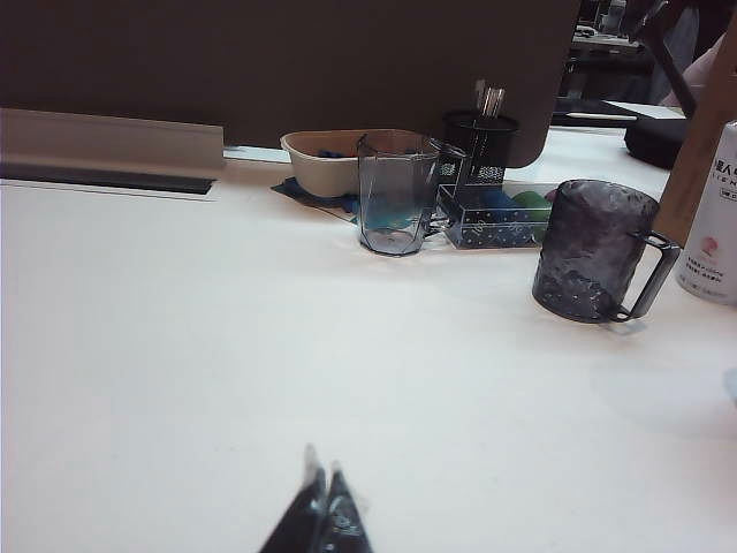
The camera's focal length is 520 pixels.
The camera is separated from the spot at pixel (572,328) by 42 cm.
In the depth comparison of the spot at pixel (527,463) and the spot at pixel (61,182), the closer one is the spot at pixel (527,463).
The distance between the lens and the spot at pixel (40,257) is 45 cm.
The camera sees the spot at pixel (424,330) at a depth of 40 cm.
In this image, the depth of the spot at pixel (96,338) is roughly 36 cm.
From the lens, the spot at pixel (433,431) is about 31 cm away.
